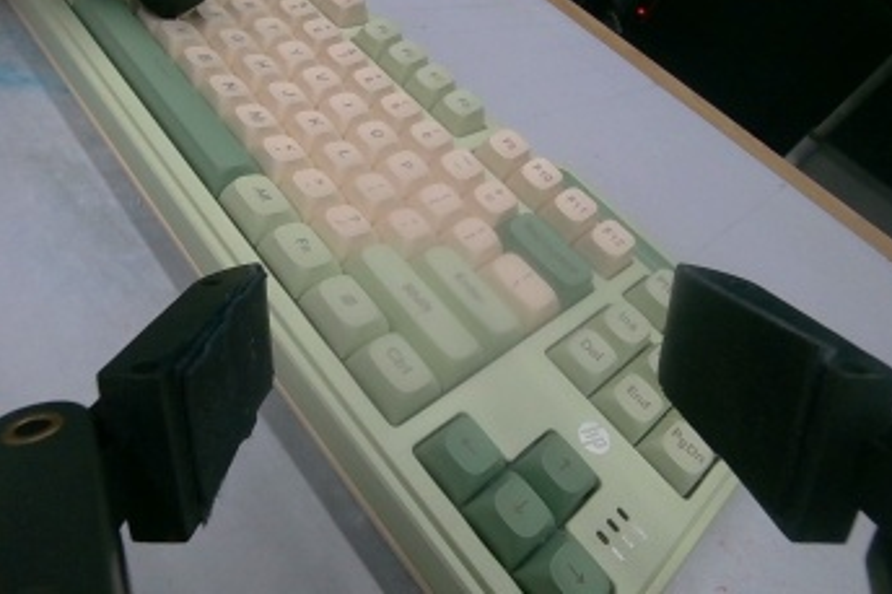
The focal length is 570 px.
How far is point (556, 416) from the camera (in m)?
0.165
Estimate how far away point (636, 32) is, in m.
1.840
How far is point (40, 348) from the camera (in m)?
0.153
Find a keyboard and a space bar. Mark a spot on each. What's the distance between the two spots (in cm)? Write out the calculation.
Keyboard: at (470, 289), depth ≈ 17.9 cm
Space bar: at (219, 159), depth ≈ 18.2 cm
Offset across the image ≈ 9.1 cm
Depth offset = 18.2 − 17.9 = 0.3 cm
Straight-line distance = √(offset across the image² + depth offset²) = √(9.1² + 0.3²) = 9.1 cm
